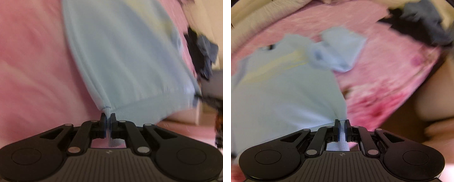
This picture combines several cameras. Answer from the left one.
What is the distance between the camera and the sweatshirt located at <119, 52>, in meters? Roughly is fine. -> 0.21
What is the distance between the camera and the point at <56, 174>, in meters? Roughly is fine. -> 0.04
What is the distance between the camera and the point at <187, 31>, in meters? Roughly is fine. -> 0.70
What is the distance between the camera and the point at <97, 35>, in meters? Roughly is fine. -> 0.18
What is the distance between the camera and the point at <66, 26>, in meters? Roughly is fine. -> 0.16
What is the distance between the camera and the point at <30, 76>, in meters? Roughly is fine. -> 0.13
